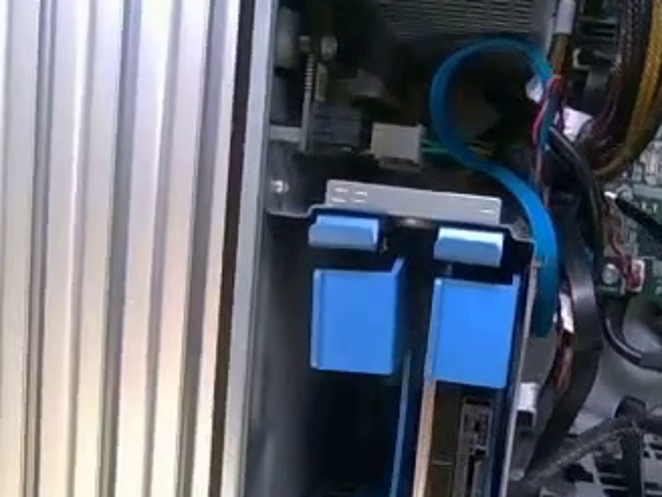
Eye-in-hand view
Depth to the surface at 438,269, please. (in meters) Digits only.
0.206
Nearer to camera: the surface at 513,15, or the surface at 170,487?
surface at 513,15
does the surface at 612,257 sit further than 0.75 meters away from the lens
No.
Can you tell how far the surface at 91,255 is from the camera? (in meters) Digits only.
0.390
What distance is there between the surface at 612,257 and the surface at 91,255? (in meters) Digits only.
0.237
At what distance from the camera does the surface at 43,465 appear? (in meters) Digits only.
0.401
How far is the surface at 51,201 from where the picture was taken? (in meters) Digits only.
0.393
